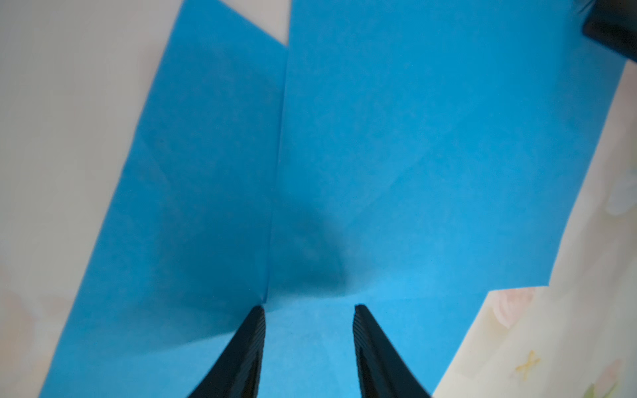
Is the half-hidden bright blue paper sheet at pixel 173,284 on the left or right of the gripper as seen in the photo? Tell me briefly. From what I can see, left.
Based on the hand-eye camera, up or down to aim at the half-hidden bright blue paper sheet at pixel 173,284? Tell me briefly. In the picture, up.
